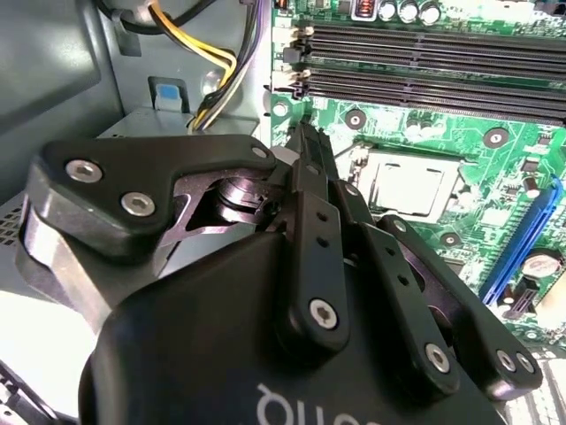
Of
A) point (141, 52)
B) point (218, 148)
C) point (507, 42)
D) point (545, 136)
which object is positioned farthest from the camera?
point (141, 52)

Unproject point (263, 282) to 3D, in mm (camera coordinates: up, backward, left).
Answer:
(-16, -79, 4)

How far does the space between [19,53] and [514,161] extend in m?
0.256

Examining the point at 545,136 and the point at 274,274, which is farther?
the point at 545,136

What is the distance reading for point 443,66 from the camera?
0.166 meters

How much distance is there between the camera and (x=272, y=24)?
0.580ft

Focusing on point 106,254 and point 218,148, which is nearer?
point 106,254

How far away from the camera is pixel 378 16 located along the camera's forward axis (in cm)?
16.1

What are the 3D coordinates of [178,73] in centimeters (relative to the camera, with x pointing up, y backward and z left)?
(8.5, -21.7, 6.4)

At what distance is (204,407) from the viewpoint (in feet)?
0.170

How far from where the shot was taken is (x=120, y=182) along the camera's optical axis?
0.077m

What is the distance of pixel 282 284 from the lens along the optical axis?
77 mm

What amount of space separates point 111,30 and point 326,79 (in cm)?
13.4

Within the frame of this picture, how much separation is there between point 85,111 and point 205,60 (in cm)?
8.0

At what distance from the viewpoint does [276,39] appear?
0.165 metres

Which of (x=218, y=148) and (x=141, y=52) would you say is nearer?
(x=218, y=148)

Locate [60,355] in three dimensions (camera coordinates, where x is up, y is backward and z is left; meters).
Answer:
(-0.057, -0.137, 0.087)

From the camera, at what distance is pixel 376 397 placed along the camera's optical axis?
0.066 meters

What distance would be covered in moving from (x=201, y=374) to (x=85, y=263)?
0.034m

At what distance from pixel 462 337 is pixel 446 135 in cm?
12.7

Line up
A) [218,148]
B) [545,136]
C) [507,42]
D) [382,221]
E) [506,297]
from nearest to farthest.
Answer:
[218,148]
[382,221]
[507,42]
[545,136]
[506,297]

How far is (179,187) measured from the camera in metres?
0.094

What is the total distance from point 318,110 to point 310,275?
14.4 centimetres
